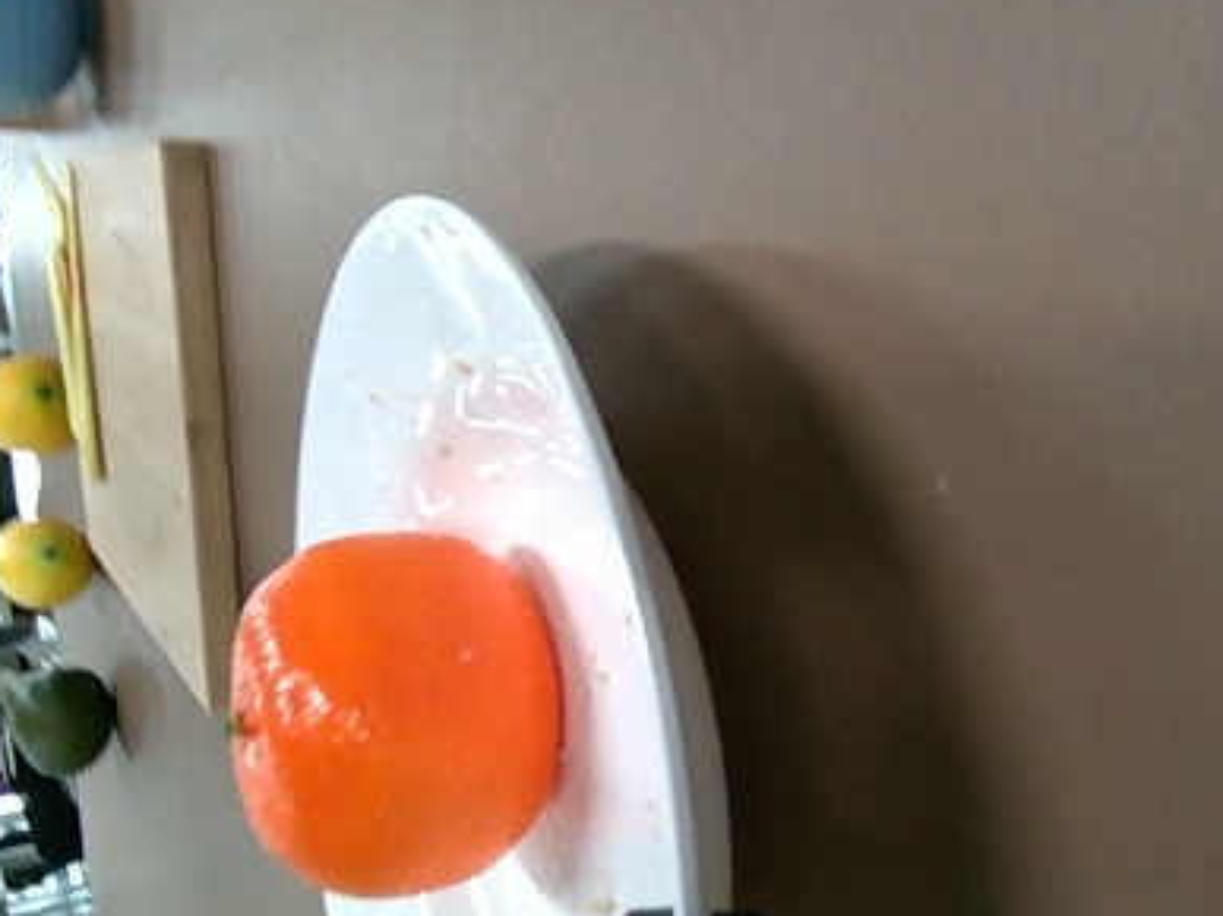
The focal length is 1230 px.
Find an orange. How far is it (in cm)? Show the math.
Pixel: (399, 696)
Endpoints: (396, 532), (396, 895)
Size in the image = 895 - 532 = 363 px
Physical size ~ 6.7 cm
Depth = focal length * physical size / size in the image = 1230 * 6.7 / 363 = 22.7 cm
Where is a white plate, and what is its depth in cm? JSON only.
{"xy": [447, 405], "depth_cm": 23.9}
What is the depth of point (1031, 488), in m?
0.153
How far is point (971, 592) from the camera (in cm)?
16.4
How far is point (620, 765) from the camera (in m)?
0.219
